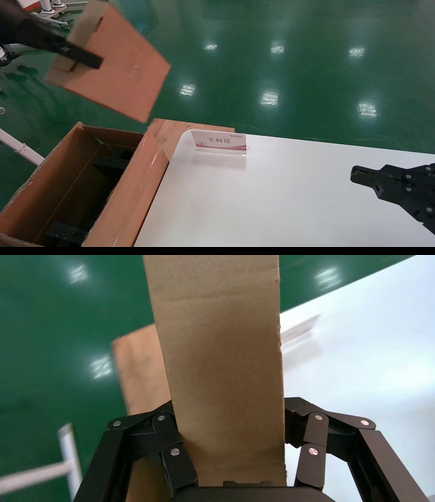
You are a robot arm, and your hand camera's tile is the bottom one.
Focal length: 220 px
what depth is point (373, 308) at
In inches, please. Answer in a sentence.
In this image, the depth of point (373, 308) is roughly 23.7 inches.

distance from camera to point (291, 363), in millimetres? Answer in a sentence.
Point (291, 363) has a depth from the camera of 624 millimetres.

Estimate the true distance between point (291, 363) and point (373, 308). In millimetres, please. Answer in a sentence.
The estimated distance from point (373, 308) to point (291, 363) is 267 millimetres.

